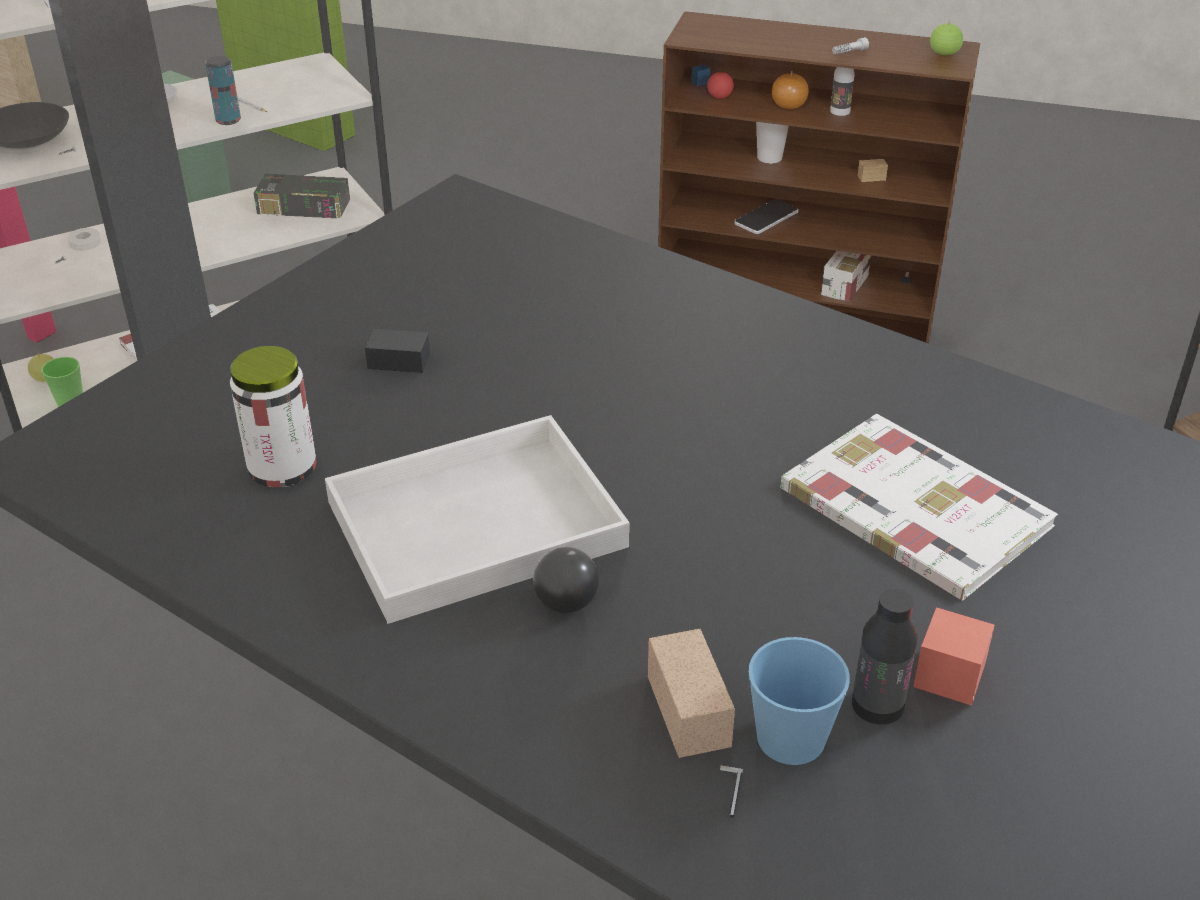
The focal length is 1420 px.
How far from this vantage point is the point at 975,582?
57.98 inches

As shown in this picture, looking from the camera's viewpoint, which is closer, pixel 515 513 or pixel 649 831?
pixel 649 831

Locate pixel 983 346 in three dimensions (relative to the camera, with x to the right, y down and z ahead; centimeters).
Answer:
(91.5, -24.7, 339.7)

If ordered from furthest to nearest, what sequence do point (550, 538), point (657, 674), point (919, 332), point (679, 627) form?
point (919, 332), point (550, 538), point (679, 627), point (657, 674)

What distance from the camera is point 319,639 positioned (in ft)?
4.670

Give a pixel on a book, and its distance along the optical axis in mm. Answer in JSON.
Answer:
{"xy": [919, 505], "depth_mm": 1556}

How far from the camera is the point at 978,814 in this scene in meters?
1.256

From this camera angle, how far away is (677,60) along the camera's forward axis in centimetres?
314.3

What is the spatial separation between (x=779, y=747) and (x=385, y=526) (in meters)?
0.512

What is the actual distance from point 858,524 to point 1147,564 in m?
0.305

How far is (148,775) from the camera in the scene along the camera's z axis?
94.47 inches

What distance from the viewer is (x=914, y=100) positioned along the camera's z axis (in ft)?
10.255

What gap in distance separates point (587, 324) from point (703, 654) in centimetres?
65.3

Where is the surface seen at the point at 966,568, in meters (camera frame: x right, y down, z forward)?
(0.380, 0.123, 1.478)

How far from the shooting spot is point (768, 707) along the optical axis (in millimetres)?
1250

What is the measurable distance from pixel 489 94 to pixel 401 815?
9.087 ft

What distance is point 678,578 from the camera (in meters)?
1.492

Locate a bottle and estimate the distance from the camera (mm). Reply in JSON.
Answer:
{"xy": [885, 660], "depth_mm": 1284}

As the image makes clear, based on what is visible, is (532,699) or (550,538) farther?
(550,538)
